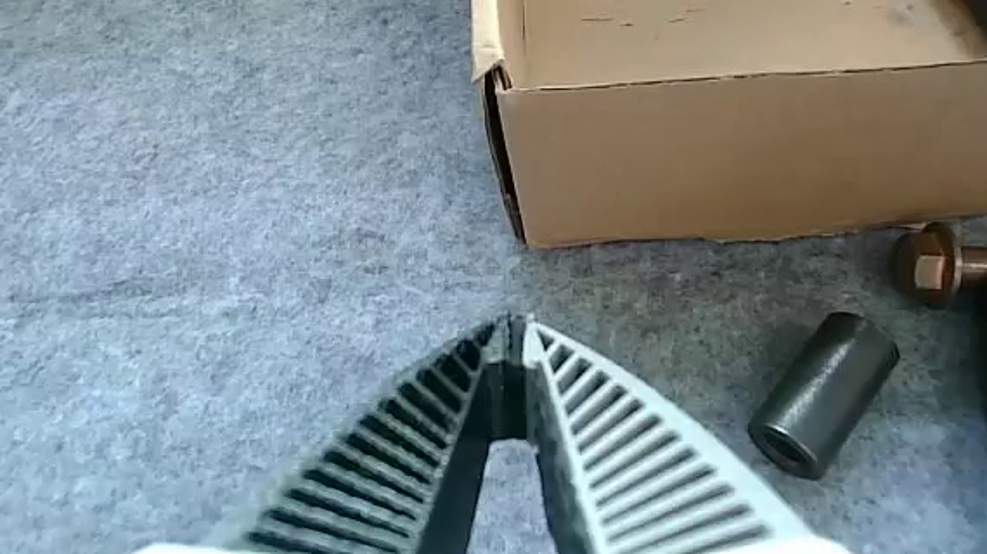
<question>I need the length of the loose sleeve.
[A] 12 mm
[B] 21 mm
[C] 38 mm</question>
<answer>C</answer>
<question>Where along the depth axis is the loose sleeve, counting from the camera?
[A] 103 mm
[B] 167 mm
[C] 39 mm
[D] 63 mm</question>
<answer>B</answer>
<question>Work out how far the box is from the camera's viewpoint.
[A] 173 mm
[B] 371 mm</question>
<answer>A</answer>
